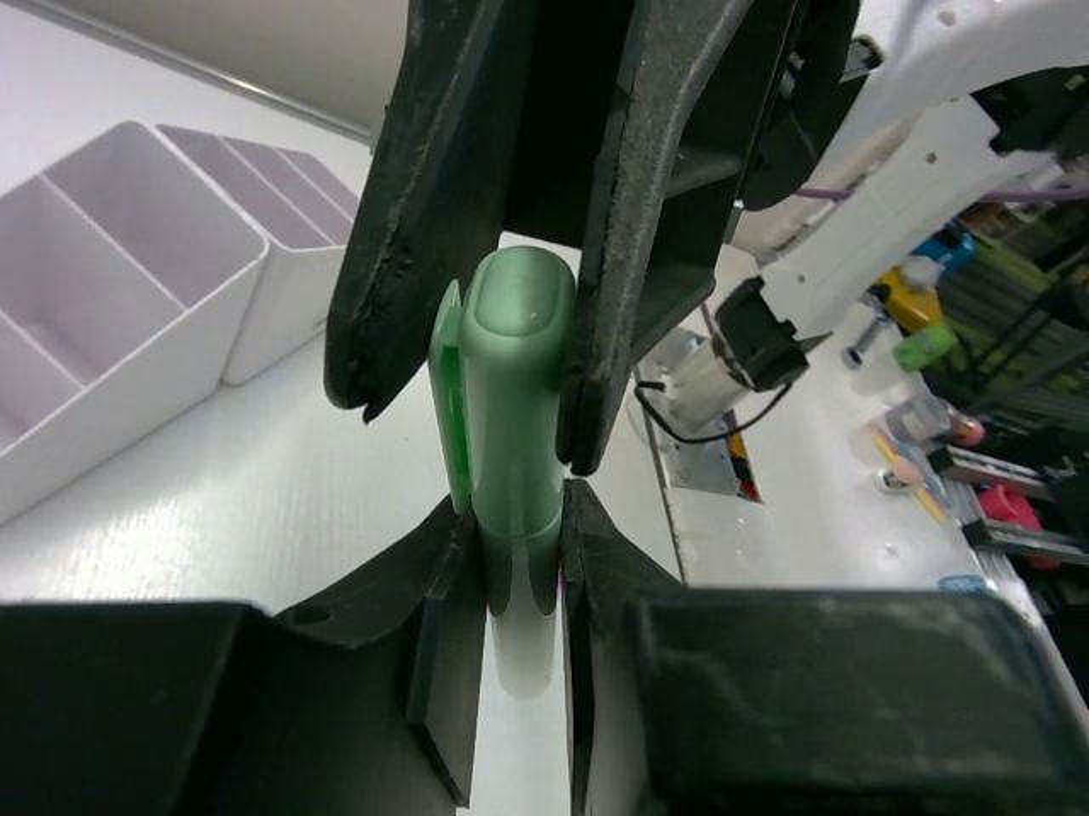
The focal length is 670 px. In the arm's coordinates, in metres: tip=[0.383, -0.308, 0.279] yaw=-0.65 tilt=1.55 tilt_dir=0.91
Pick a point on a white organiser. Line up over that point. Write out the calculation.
White organiser: pixel (172, 255)
Going straight down, the gripper lands at: (277, 733)
Error right in the picture: about -0.123 m
Error up in the picture: about 0.201 m
Picture right, in the arm's axes = (cos(yaw), sin(yaw)) = (cos(-0.65), sin(-0.65)) = (0.796, -0.605)
Picture up, in the arm's axes = (-sin(yaw), cos(yaw)) = (0.605, 0.796)
Move = error right * picture right + error up * picture up = -0.123 * (0.796, -0.605) + 0.201 * (0.605, 0.796) = (0.024, 0.234) m
Goal = tip + move = (0.383, -0.308) + (0.024, 0.234) = (0.407, -0.074) m
Distance to move = sqrt(0.024^2 + 0.234^2) = 0.235 m
Already lined up (within 0.02 m)? 0.235 >= 0.02, so no
